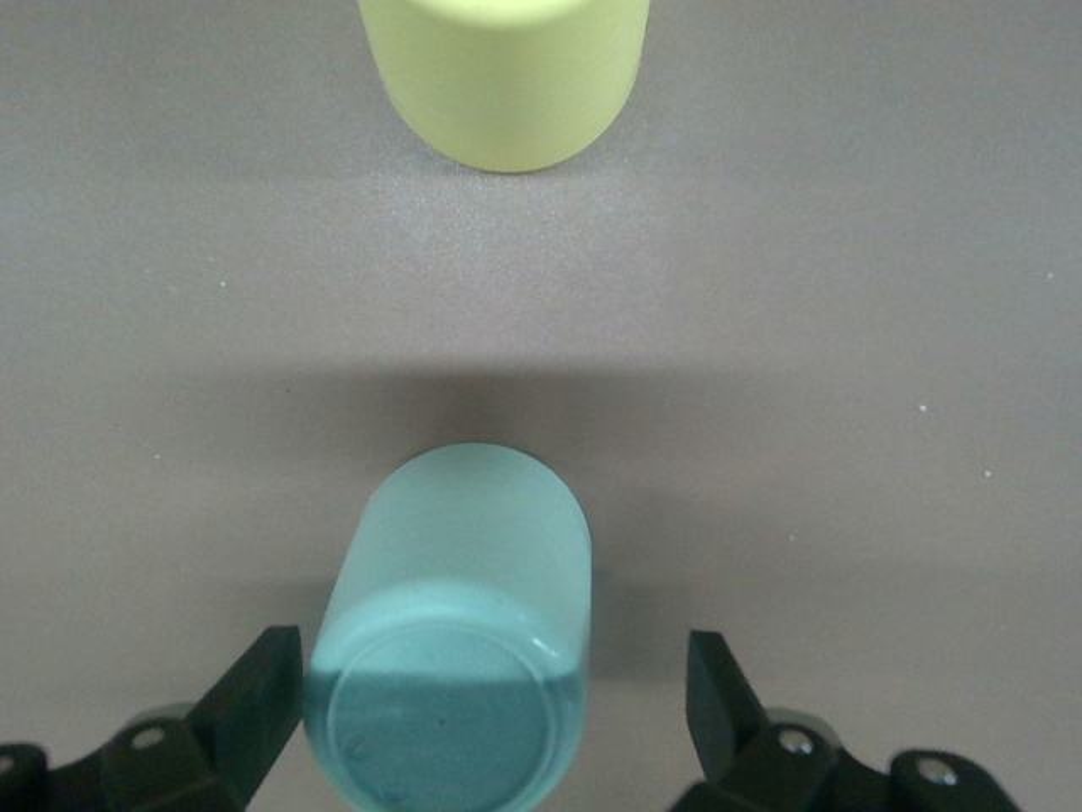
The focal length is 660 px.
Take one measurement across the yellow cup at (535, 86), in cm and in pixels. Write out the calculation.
True size: about 6.2 cm
Edge pixels: (384, 86), (631, 86)
Size in pixels = 631 - 384 = 247 px
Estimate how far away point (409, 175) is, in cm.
18.5
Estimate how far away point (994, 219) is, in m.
0.19
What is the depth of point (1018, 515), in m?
0.21
